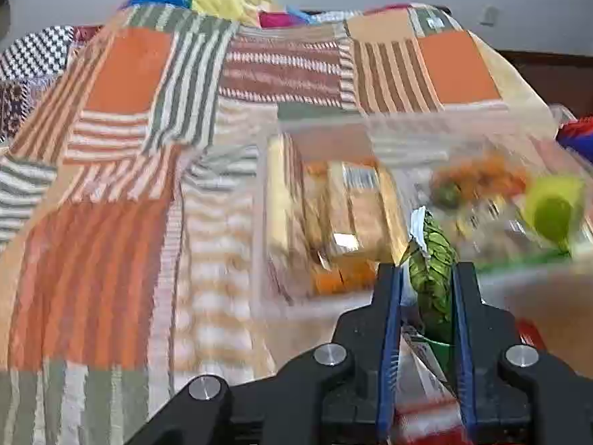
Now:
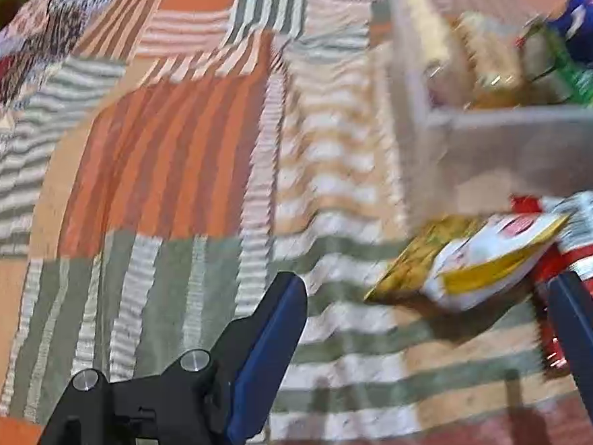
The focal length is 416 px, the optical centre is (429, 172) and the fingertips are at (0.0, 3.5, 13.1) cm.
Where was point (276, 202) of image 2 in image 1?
[174, 340]
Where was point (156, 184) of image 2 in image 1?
[80, 313]
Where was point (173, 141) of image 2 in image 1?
[92, 269]
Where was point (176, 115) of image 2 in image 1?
[95, 241]
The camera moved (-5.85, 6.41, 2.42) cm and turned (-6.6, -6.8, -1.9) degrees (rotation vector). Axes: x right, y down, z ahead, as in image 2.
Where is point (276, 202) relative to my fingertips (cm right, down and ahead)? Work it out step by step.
Same point in image 1: (174, 340)
Lens distortion: too large to triangulate
Depth by eye ~ 23.5 cm
Right of the camera ~ -9.1 cm
Down from the camera ~ 1.8 cm
Offset = (right, down, depth) - fingertips = (-9.1, 1.8, 23.5) - (0.0, 3.5, 13.1) = (-9.1, -1.7, 10.4) cm
Between the fingers? no
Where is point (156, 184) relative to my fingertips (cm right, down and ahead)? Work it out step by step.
Same point in image 1: (80, 313)
Lens distortion: too large to triangulate
Depth by eye ~ 22.7 cm
Right of the camera ~ -17.8 cm
Down from the camera ~ 0.8 cm
Offset = (right, down, depth) - fingertips = (-17.8, 0.8, 22.7) - (0.0, 3.5, 13.1) = (-17.8, -2.7, 9.6) cm
Between the fingers? no
